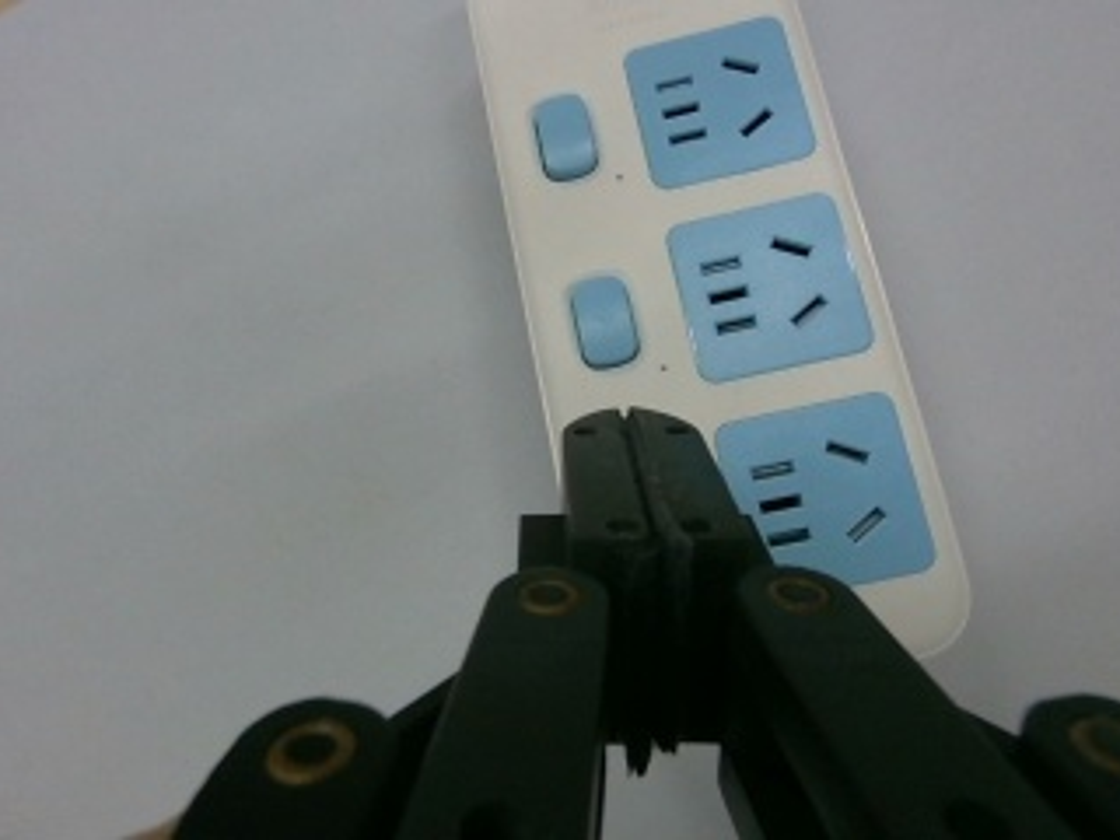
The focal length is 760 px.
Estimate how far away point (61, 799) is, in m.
0.177
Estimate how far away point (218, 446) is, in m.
0.190
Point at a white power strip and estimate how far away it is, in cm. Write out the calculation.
Pixel: (708, 320)
Endpoints: (542, 374), (877, 274)
Apparent size = sqrt((877 - 542)^2 + (374 - 274)^2) = 350 px
True size ≈ 6.9 cm
Distance from the camera = focal length * true size / apparent size = 760 * 6.9 / 350 = 15.0 cm
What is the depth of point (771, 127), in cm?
15.6
